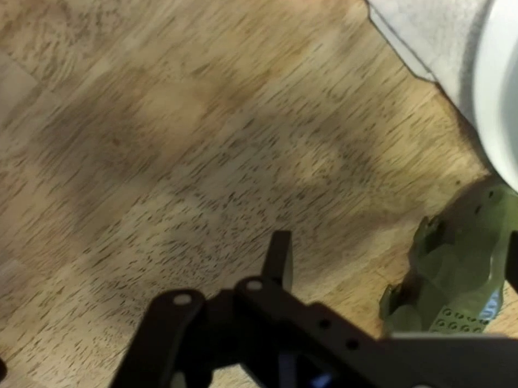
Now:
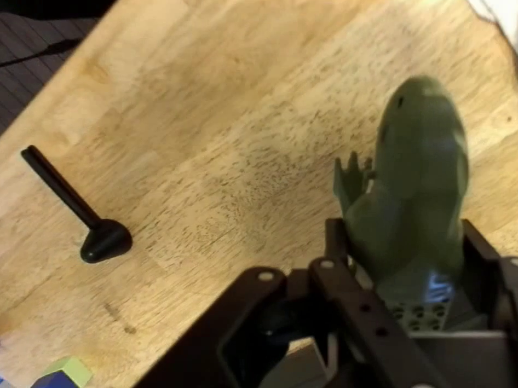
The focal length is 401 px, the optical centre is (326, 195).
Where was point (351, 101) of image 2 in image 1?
[273, 178]
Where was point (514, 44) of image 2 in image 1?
[458, 104]
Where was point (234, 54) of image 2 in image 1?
[111, 135]
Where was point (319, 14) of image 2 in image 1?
[219, 80]
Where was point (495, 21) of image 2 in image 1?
[435, 80]
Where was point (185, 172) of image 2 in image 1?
[66, 280]
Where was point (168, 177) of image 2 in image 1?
[43, 287]
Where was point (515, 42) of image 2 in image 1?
[459, 103]
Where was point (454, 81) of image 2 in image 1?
[393, 147]
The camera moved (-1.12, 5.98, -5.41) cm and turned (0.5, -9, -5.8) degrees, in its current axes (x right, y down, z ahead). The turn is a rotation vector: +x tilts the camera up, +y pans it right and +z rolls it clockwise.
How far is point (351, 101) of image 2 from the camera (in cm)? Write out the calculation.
Same point in image 1: (273, 178)
Lens distortion: small
Corrected for the turn = (273, 178) rotated by (-0.5, 9, 5.8) degrees = (338, 180)
Shift in y = 180 - 101 = 79 px
Pixels from centre = 180 - 195 = -15 px
Depth = (focal length · move down - pixels from centre · move ahead) / shift = (401 · 5.98 - (-15) · (-5.41)) / 79 = (2397.98 - 81.15) / 79 = 2316.83 / 79 = 29.3 cm
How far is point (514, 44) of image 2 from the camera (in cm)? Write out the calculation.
Same point in image 1: (458, 104)
Lens distortion: small
Corrected for the turn = (458, 104) rotated by (-0.5, 9, 5.8) degrees = (541, 120)
Shift in y = 120 - 44 = 76 px
Pixels from centre = 120 - 195 = -75 px
Depth = (focal length · move down - pixels from centre · move ahead) / shift = (401 · 5.98 - (-75) · (-5.41)) / 76 = (2397.98 - 405.75) / 76 = 1992.23 / 76 = 26.2 cm
